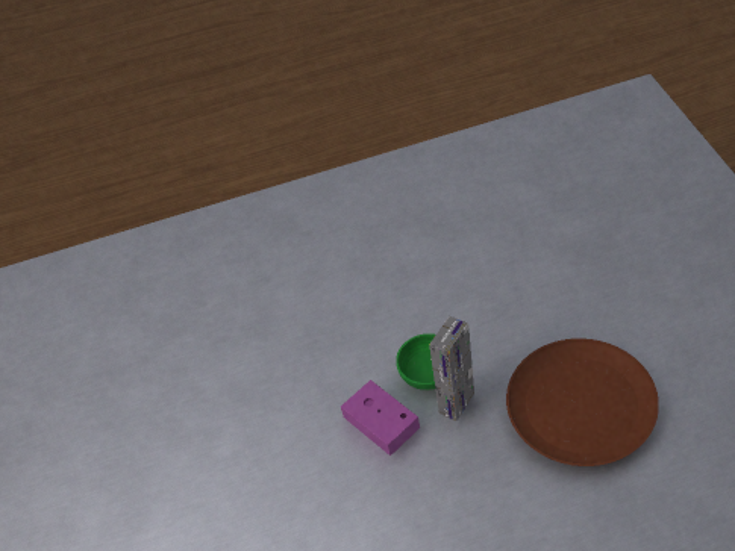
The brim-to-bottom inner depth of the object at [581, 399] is 1.1 centimeters.
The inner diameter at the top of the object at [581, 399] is 17.2 centimeters.
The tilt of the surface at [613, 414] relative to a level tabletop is 0 deg.
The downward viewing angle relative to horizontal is 49 deg.
